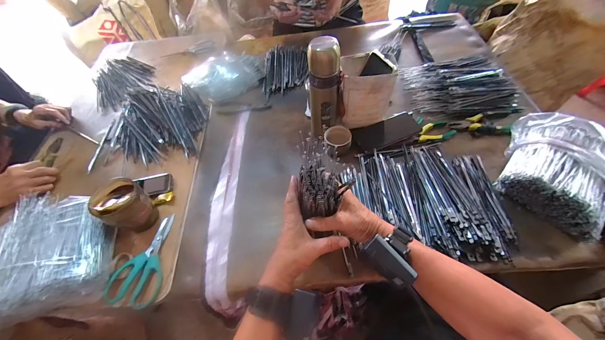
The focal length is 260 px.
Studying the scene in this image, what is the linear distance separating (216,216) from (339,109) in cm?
36.6

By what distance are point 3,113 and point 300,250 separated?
1064mm

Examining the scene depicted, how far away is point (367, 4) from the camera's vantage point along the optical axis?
2.002 metres

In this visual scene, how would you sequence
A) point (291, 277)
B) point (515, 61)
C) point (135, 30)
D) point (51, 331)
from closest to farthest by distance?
point (291, 277)
point (51, 331)
point (515, 61)
point (135, 30)

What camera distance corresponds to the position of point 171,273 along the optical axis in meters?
0.506

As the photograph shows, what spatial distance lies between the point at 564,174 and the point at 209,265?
26.74 inches

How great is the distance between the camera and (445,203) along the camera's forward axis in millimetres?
490

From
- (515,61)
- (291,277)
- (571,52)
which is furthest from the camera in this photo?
(515,61)

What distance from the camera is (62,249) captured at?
1.552 ft

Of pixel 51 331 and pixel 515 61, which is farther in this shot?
pixel 515 61

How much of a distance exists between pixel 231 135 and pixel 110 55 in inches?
29.97

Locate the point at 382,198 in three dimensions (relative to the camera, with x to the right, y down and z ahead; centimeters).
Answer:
(16.1, 5.8, 51.7)

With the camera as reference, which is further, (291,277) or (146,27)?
(146,27)

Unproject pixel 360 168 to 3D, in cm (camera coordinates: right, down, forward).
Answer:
(12.9, -0.4, 56.8)

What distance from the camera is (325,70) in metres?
0.506

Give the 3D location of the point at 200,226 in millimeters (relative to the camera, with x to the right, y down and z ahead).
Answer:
(-219, 121, 546)

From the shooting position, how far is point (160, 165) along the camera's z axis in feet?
2.202

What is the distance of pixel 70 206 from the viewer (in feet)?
1.744

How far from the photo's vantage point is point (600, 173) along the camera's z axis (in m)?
0.468

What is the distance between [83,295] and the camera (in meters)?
0.436

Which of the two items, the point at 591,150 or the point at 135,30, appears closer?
the point at 591,150

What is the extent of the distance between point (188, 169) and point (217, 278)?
0.986 ft

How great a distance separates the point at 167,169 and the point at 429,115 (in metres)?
0.696
